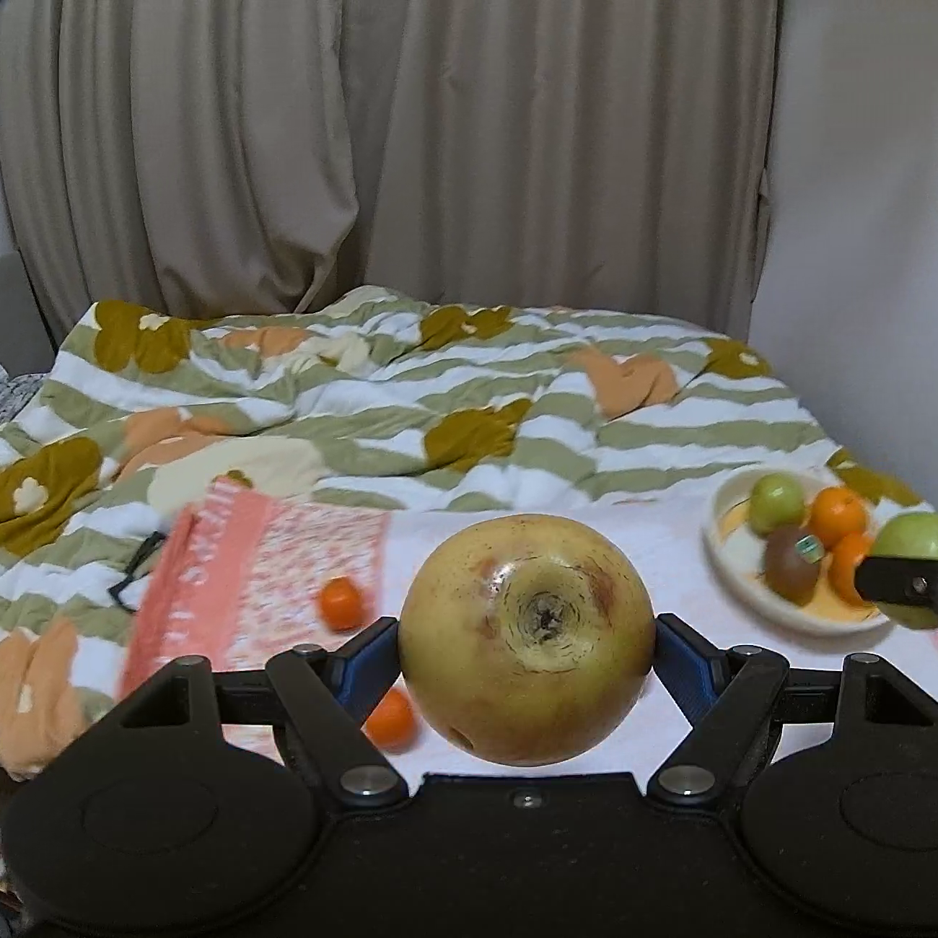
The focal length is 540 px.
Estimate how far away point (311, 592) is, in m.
0.376
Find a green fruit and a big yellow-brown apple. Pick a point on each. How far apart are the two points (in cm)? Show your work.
Green fruit: at (778, 496), depth ≈ 42.3 cm
Big yellow-brown apple: at (526, 620), depth ≈ 11.7 cm
Difference in the image plane ≈ 21.4 cm
Depth difference = 42.3 - 11.7 = 30.6 cm
Distance = √(difference in the image plane² + depth difference²) = √(21.4² + 30.6²) = 37.3 cm
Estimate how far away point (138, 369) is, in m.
0.821
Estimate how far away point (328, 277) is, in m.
1.258
